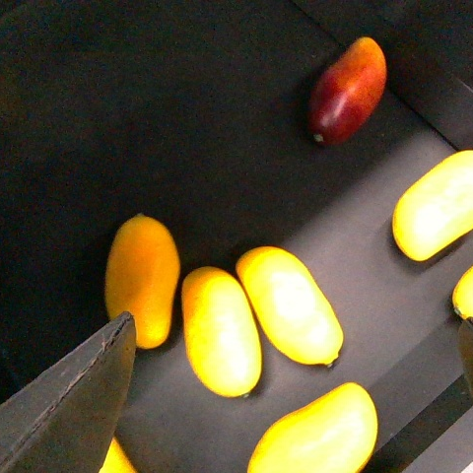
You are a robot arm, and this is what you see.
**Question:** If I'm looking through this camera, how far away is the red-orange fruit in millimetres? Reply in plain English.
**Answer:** The depth is 373 millimetres.

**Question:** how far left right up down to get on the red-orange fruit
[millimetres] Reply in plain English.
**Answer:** The move is 71 millimetres to the right and 9 millimetres up.

